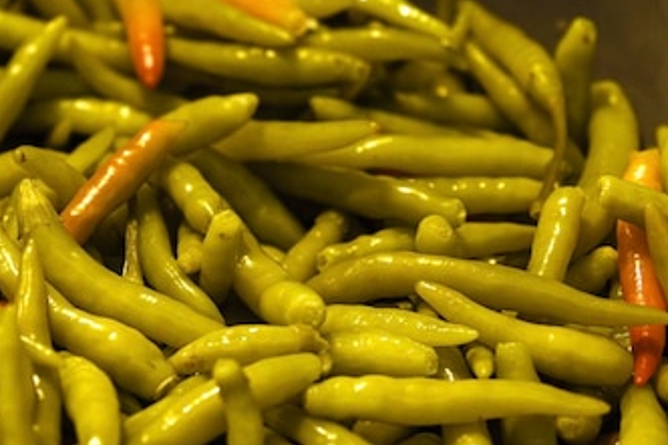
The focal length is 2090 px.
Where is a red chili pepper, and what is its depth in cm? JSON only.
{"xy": [642, 270], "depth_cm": 47.8}
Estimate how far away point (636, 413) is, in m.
0.445
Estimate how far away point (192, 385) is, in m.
0.438
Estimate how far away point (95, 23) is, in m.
0.576
